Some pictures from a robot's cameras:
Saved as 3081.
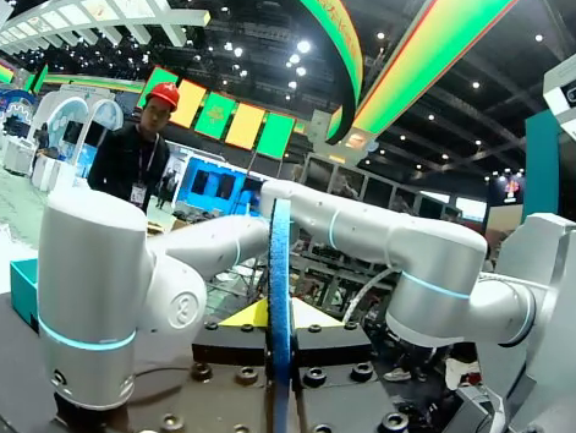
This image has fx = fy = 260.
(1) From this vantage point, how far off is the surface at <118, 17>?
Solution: 3.71m
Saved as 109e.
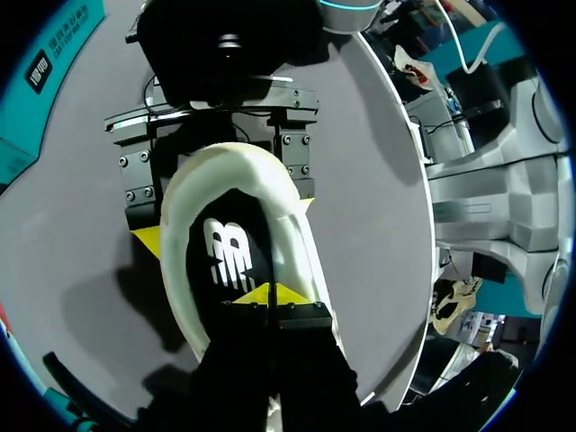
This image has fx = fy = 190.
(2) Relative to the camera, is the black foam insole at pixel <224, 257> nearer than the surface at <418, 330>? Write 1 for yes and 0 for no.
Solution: 1
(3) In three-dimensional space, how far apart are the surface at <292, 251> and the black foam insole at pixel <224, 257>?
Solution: 0.05m
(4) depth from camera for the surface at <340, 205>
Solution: 0.21m
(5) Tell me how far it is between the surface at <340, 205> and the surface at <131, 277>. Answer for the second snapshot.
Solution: 0.23m
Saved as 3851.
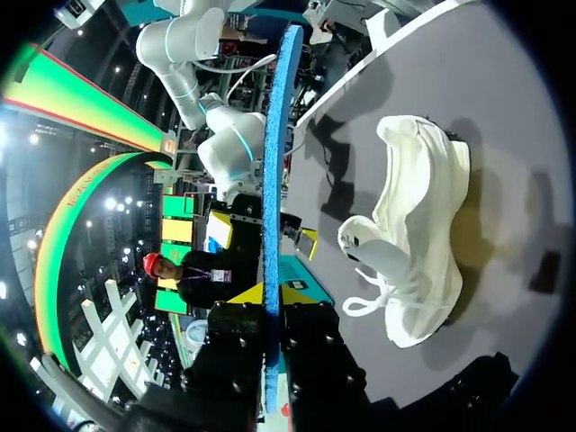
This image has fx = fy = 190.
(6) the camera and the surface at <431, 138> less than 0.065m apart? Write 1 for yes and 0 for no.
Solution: 0
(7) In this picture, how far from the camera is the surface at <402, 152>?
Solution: 0.19m
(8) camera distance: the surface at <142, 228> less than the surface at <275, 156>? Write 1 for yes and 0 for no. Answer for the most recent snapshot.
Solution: 0
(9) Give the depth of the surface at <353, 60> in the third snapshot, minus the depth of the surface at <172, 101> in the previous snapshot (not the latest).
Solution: 1.24m
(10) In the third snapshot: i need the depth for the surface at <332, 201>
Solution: 0.52m
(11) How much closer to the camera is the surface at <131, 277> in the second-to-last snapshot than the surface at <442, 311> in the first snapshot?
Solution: 0.16m
